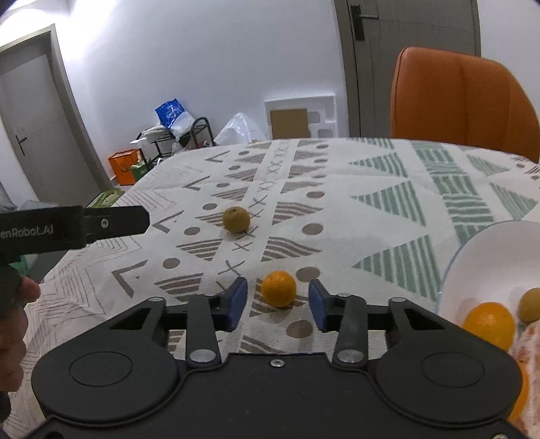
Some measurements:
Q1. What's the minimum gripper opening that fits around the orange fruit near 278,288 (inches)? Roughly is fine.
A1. 1 in

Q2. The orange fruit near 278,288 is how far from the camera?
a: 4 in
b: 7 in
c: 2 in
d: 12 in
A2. b

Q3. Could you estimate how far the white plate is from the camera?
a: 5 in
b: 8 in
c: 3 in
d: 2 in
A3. a

